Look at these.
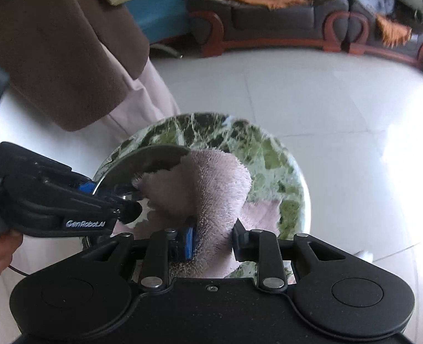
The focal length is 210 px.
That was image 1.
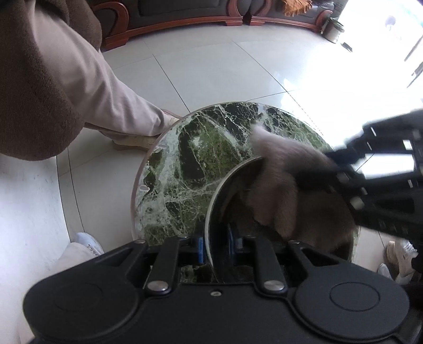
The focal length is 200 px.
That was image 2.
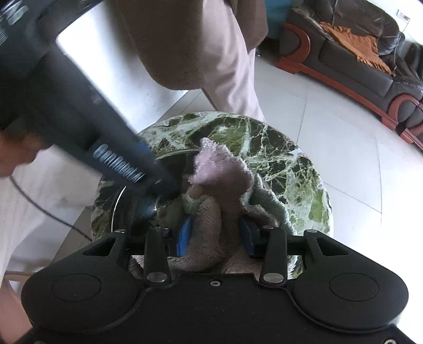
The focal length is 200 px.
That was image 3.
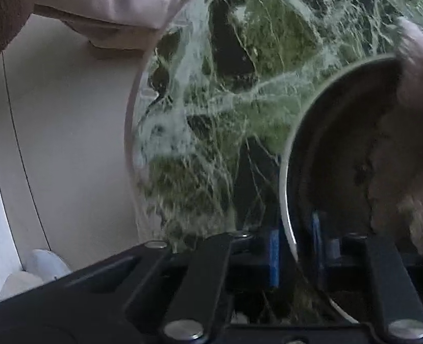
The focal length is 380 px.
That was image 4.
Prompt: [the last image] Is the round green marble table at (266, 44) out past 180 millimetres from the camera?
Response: yes

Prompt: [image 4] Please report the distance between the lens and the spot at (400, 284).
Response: 72 millimetres

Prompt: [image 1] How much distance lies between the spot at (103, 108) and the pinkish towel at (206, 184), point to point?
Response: 485 millimetres

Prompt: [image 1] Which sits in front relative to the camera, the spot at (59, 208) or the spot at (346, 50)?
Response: the spot at (59, 208)

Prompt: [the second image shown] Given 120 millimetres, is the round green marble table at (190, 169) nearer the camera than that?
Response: no

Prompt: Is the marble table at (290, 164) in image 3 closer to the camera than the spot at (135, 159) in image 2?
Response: yes

